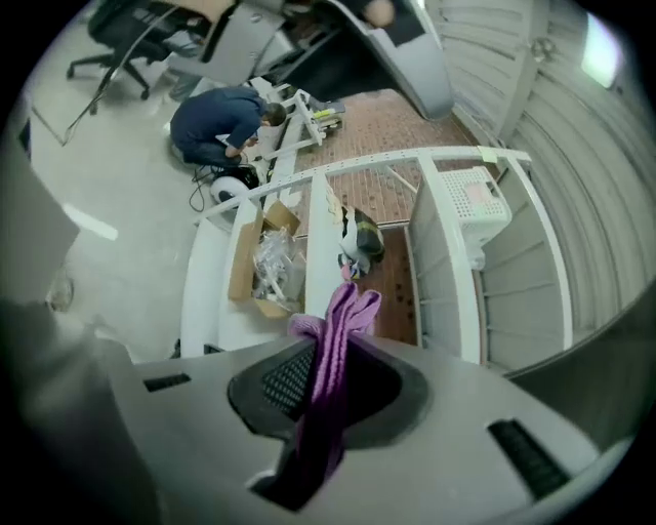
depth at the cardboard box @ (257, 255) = 54.1 cm
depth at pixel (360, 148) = 146.9 cm
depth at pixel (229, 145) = 76.0 cm
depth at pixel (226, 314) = 55.8 cm
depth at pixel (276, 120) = 78.3 cm
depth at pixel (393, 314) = 93.6 cm
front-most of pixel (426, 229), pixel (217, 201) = pixel (426, 229)
